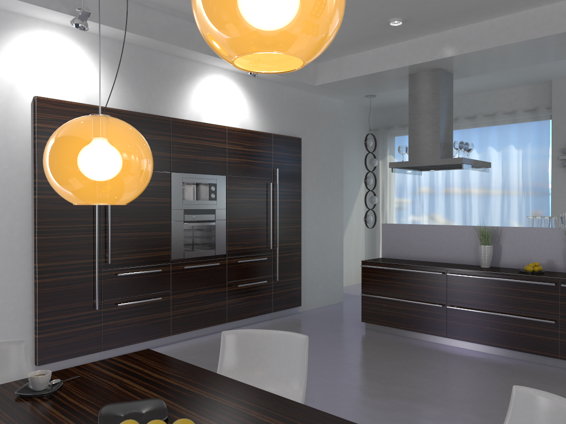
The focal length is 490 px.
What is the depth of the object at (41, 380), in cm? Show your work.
Edge pixels: (28, 378), (50, 378)
True span ≈ 9.0 cm
Span in the image = 50 - 28 = 22 px
Distance = focal length · true span / span in the image = 490 · 9.0 / 22 = 200.5 cm
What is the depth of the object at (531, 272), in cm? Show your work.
Edge pixels: (518, 271), (544, 272)
True span ≈ 26.2 cm
Span in the image = √((544 - 518)² + (272 - 271)²) = 26 px
Distance = focal length · true span / span in the image = 490 · 26.2 / 26 = 493.8 cm
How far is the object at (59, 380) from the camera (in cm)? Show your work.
Edge pixels: (49, 383), (79, 375)
True span ≈ 13.1 cm
Span in the image = √((79 - 49)² + (383 - 375)²) = 31 px
Distance = focal length · true span / span in the image = 490 · 13.1 / 31 = 207.1 cm
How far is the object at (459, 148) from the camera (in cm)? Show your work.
Edge pixels: (458, 140), (458, 157)
True span ≈ 20.6 cm
Span in the image = 157 - 140 = 17 px
Distance = focal length · true span / span in the image = 490 · 20.6 / 17 = 593.8 cm
